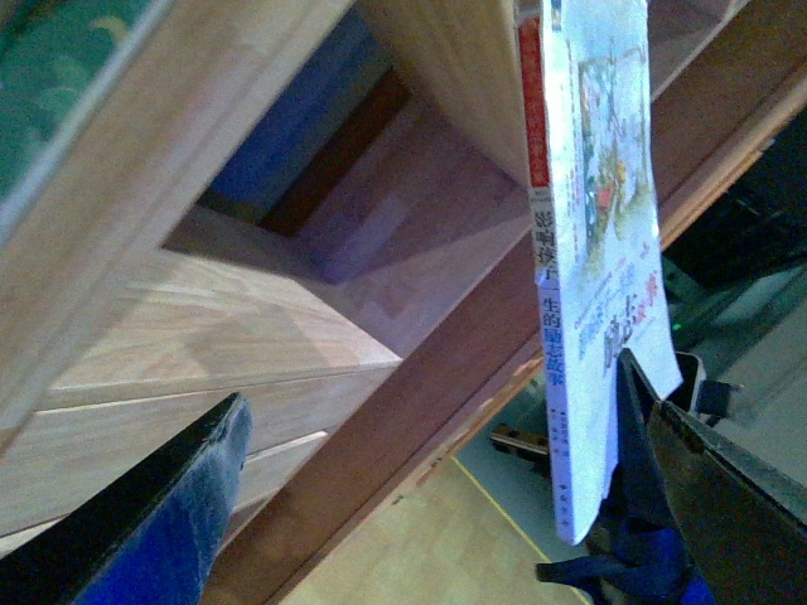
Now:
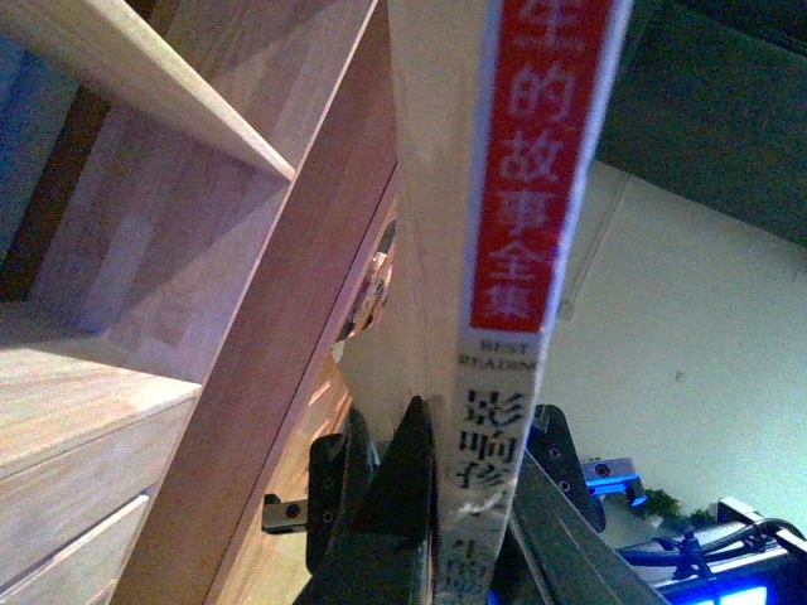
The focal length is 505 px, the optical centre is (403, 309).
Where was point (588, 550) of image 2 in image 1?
on the gripper
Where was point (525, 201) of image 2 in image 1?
moved
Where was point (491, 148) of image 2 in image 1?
moved
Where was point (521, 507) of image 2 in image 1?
on the gripper
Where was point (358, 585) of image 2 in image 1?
on the gripper
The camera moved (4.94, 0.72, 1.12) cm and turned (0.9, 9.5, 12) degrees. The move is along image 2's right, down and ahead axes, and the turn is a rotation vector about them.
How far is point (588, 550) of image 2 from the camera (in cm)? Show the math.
In image 1: it moves with the camera, so can't triangulate
Depth: about 6.2 cm
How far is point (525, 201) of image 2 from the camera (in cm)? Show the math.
In image 1: it moved, so can't triangulate
Depth: about 4.9 cm
